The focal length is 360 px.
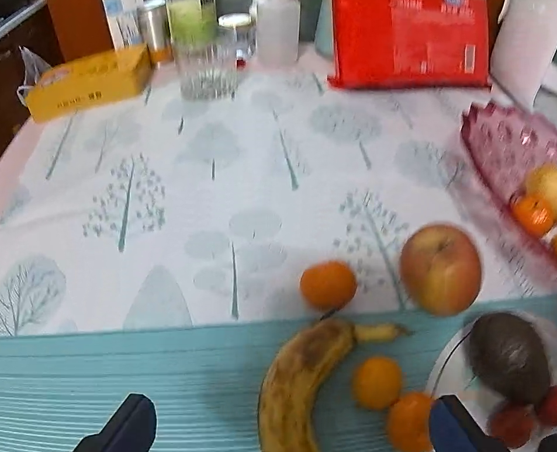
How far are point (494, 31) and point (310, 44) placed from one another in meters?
0.355

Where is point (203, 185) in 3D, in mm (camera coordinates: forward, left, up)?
(342, 72, 40)

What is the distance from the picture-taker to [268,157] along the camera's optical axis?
36.8 cm

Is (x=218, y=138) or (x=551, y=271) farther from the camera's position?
(x=218, y=138)

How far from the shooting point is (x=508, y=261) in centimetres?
29.5

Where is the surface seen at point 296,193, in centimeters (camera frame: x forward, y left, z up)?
(33.6, -1.6, 3.1)

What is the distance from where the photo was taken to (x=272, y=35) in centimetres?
47.7

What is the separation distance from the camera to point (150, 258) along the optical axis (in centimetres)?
28.7

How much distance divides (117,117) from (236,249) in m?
0.281

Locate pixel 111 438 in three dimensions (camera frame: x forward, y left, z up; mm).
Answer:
(75, 46, -54)

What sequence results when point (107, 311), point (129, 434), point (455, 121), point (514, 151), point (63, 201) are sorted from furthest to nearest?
1. point (455, 121)
2. point (514, 151)
3. point (63, 201)
4. point (107, 311)
5. point (129, 434)

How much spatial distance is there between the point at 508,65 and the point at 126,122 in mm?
614

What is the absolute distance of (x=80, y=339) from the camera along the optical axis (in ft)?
0.787

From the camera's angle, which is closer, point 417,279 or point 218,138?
point 417,279

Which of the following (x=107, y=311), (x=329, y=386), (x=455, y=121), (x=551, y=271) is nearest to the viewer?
(x=329, y=386)

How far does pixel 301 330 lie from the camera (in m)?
0.249

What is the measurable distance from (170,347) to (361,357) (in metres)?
0.137

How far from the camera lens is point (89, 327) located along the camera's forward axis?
246 millimetres

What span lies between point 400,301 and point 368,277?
0.032m

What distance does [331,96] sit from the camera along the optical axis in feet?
1.500

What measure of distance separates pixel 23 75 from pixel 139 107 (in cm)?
146.7

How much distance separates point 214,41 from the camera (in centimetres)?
39.9

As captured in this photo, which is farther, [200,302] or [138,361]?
[200,302]
